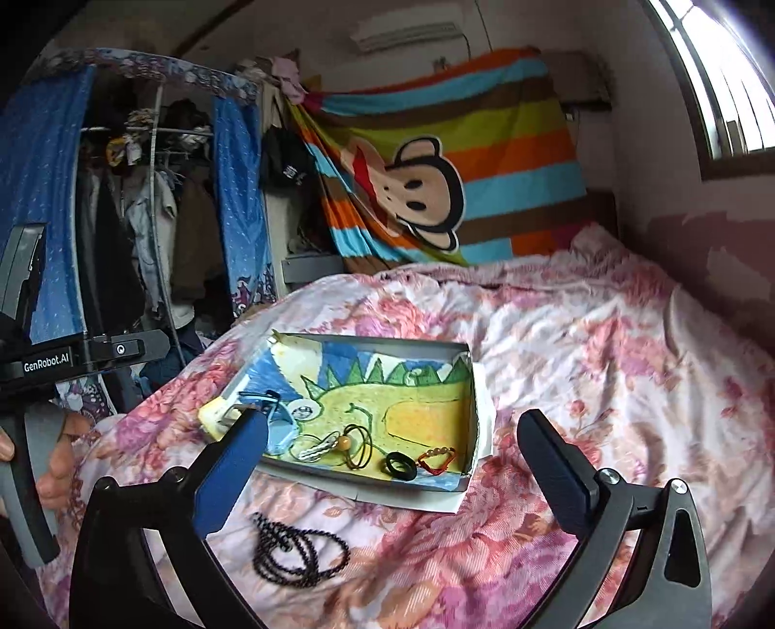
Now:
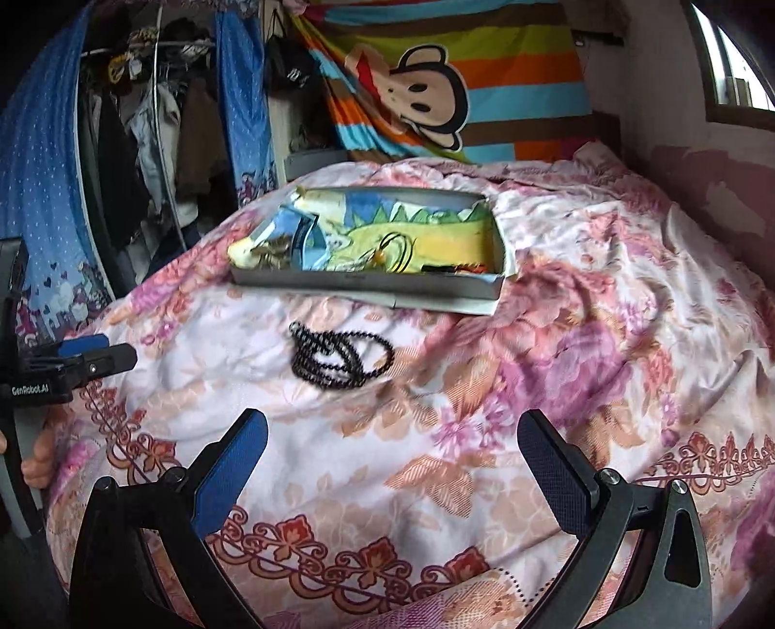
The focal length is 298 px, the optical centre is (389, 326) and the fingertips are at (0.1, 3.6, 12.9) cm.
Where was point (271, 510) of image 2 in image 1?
out of view
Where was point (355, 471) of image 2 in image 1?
out of view
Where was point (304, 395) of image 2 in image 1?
[263, 589]
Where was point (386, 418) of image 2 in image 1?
out of view
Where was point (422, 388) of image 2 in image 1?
[361, 609]
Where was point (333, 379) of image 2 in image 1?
[288, 581]
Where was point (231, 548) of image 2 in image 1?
out of view
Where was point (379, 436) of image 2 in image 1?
out of view
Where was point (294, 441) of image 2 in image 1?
out of view
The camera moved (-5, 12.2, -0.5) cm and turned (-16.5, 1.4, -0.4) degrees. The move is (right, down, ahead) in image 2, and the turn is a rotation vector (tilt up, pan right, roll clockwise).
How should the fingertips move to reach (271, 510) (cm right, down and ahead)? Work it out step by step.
Same point in image 1: out of view, so can't triangulate
Depth by eye ~ 13.5 cm
Right of the camera ~ -6.7 cm
Down from the camera ~ 10.4 cm
Offset = (right, down, depth) - fingertips = (-6.7, 10.4, 13.5) - (0.1, 3.6, 12.9) = (-6.8, 6.8, 0.6) cm
Between the fingers? no
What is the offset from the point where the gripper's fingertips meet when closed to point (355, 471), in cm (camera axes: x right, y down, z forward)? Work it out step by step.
Same point in image 1: out of view, so can't triangulate
Depth by eye ~ 15.6 cm
Right of the camera ~ -2.0 cm
Down from the camera ~ 8.3 cm
Offset = (right, down, depth) - fingertips = (-2.0, 8.3, 15.6) - (0.1, 3.6, 12.9) = (-2.1, 4.7, 2.7) cm
Between the fingers? no
